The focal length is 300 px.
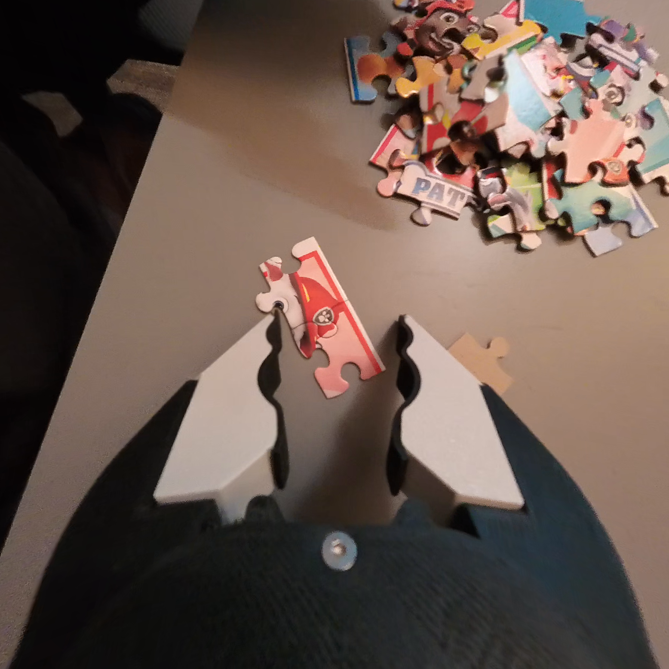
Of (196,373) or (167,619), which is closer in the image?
(167,619)

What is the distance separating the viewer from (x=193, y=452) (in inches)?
2.75

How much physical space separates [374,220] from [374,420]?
106mm

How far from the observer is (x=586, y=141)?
0.504 ft

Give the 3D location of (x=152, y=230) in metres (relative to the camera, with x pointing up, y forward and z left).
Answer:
(0.056, 0.166, 0.098)

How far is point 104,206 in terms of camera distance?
0.780ft

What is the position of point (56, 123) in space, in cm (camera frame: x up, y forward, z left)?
(17.9, 26.7, 23.7)

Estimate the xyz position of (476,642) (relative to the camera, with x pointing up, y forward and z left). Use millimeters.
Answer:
(-42, 39, -19)

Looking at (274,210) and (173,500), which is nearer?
(173,500)

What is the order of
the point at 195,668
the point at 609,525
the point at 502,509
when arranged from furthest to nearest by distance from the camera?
1. the point at 609,525
2. the point at 502,509
3. the point at 195,668

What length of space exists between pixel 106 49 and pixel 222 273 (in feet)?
0.71

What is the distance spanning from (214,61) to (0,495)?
0.26 meters

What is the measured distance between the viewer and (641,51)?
0.577 feet

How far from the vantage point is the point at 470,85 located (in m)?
0.15

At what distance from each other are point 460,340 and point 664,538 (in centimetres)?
13.0

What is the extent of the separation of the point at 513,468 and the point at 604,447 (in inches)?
4.84

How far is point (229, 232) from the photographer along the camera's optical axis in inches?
6.50

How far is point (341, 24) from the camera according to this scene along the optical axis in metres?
0.18

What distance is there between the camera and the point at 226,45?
0.18 meters

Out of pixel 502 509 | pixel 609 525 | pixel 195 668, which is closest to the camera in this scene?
pixel 195 668

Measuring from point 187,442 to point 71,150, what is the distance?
0.30m

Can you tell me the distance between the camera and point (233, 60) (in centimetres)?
18.2

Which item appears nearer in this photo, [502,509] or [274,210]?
[502,509]
